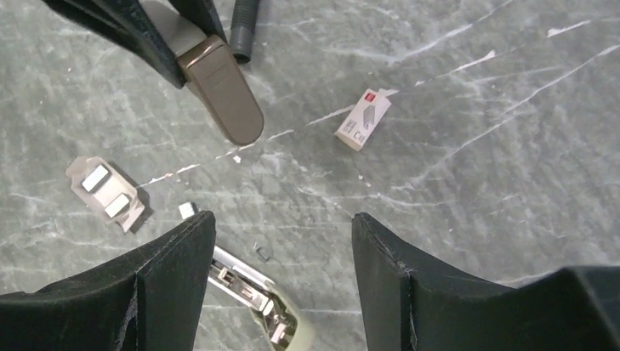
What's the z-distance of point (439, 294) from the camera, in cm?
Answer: 6.2 cm
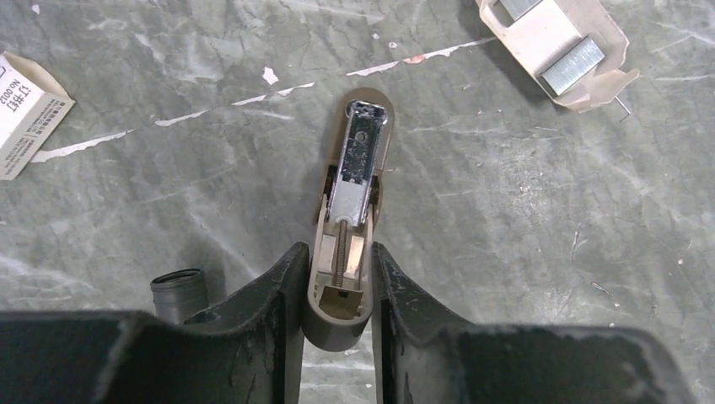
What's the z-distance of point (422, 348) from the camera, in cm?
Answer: 4.0 cm
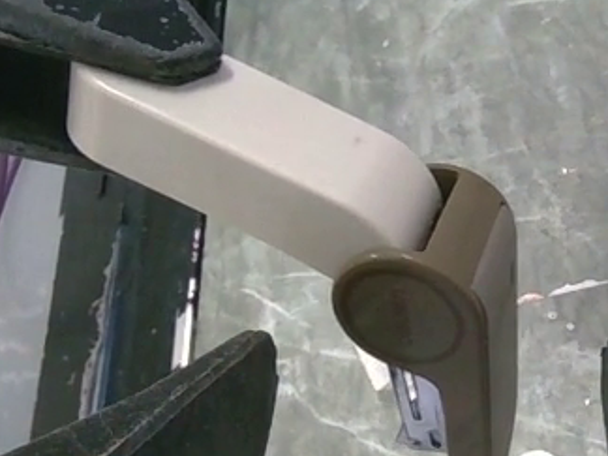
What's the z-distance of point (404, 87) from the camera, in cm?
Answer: 38.9 cm
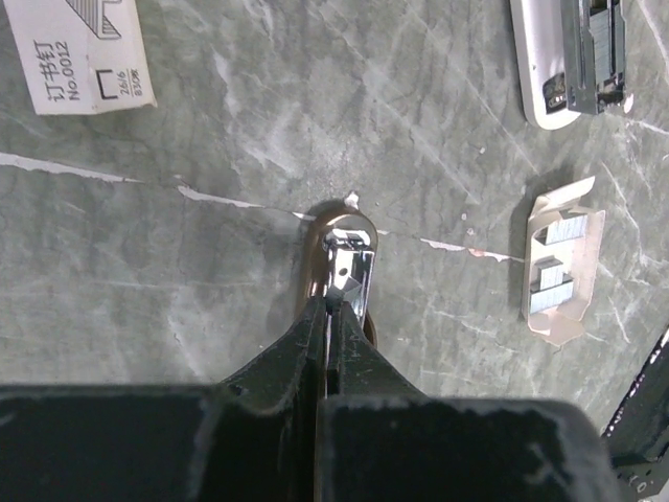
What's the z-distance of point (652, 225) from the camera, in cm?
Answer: 24.6 cm
